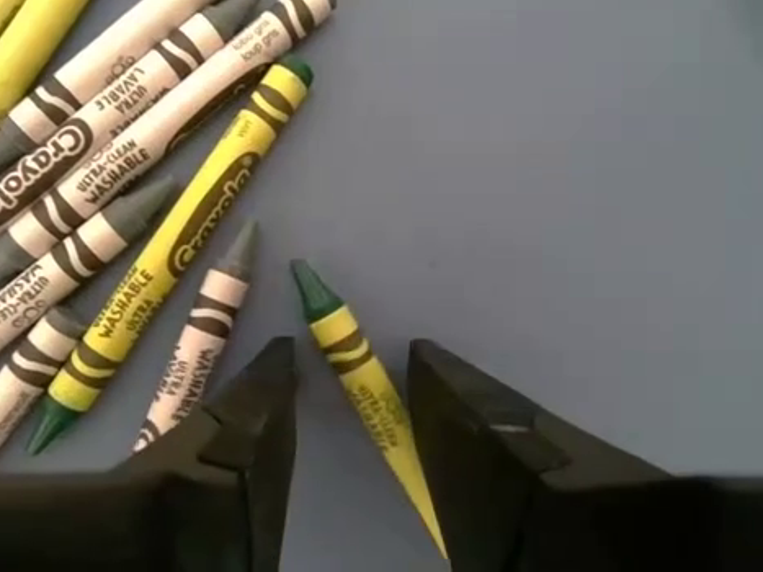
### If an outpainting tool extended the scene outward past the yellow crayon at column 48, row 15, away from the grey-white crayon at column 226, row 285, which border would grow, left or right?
left

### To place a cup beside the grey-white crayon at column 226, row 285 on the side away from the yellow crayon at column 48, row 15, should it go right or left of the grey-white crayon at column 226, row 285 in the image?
right

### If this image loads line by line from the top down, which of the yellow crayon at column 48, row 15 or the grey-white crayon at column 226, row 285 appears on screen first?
the yellow crayon

